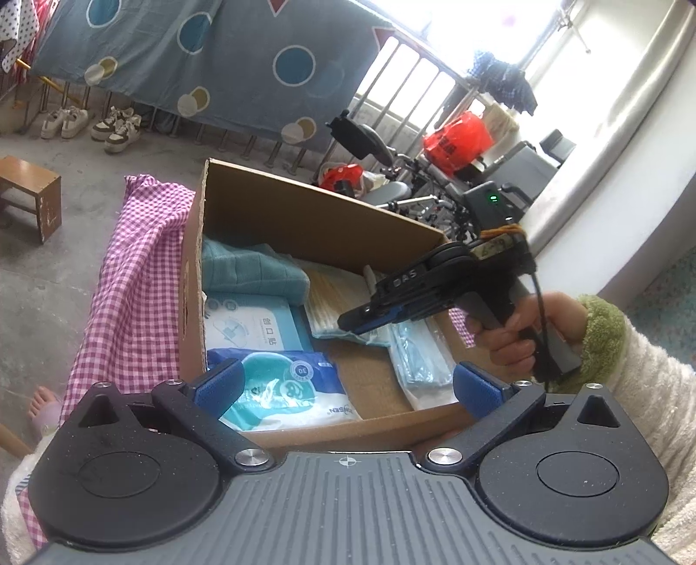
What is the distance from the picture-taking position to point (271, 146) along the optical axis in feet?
5.359

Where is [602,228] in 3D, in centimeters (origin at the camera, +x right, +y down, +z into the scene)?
(83.3, -19.1, 81.7)

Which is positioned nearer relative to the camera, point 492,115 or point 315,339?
point 315,339

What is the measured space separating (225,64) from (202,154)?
47.2cm

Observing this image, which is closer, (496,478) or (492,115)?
(496,478)

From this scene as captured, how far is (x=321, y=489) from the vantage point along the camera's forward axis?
51mm

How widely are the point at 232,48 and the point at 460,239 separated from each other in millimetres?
1356

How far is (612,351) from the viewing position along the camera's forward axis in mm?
207

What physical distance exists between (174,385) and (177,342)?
0.201m

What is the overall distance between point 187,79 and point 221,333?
1.506 meters

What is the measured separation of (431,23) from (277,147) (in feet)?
3.890

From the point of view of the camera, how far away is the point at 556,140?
53.90 inches

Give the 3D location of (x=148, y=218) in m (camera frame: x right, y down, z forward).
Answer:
(-0.240, -0.082, 0.332)

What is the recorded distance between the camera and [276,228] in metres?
0.378

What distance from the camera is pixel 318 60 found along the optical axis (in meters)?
1.287

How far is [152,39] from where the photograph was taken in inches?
37.34

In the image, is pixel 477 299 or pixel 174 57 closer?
pixel 477 299

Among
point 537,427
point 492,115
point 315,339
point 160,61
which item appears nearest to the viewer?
point 537,427

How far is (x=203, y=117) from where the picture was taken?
135.2 cm

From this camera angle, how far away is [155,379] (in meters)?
0.228

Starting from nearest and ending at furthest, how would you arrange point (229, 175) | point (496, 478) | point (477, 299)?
point (496, 478)
point (477, 299)
point (229, 175)

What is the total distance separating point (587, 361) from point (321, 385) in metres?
0.233

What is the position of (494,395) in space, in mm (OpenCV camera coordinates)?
(50, 37, 99)
